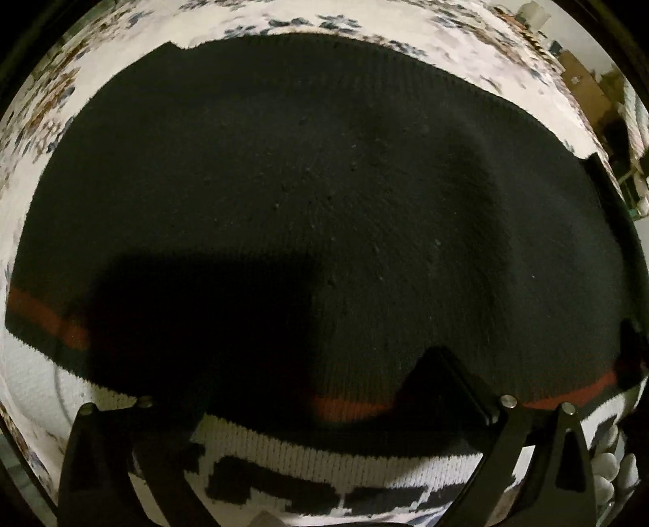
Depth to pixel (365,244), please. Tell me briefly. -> Pixel (365,244) has a depth from the camera of 116 millimetres.
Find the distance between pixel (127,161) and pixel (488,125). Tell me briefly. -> As the crow flies, pixel (127,161) to pixel (488,125) is 280 millimetres.
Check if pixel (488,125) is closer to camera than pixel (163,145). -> No.
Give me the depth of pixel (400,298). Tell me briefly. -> Seen from the camera, pixel (400,298) lies at a depth of 113 millimetres.
